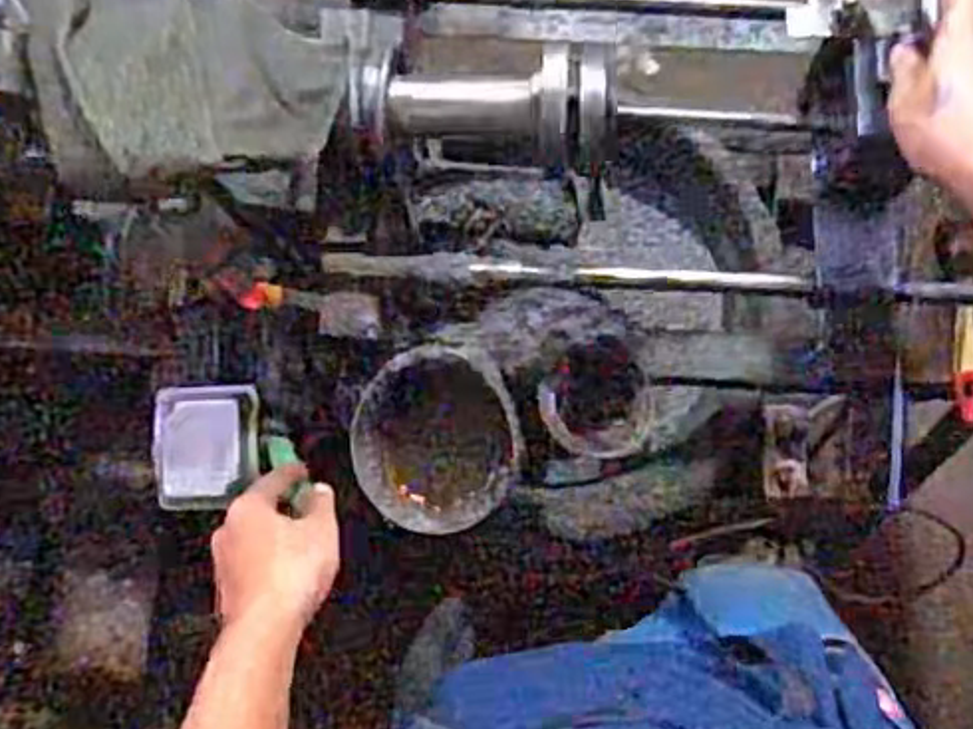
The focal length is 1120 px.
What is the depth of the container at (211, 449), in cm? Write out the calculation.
Edge pixels: (207, 385), (206, 512)
True span ≈ 9.1 cm
Span in pixels = sqrt((207 - 206)^2 + (512 - 385)^2) = 127 px
Distance from the camera = focal length * true span / span in pixels = 1120 * 9.1 / 127 = 80.3 cm
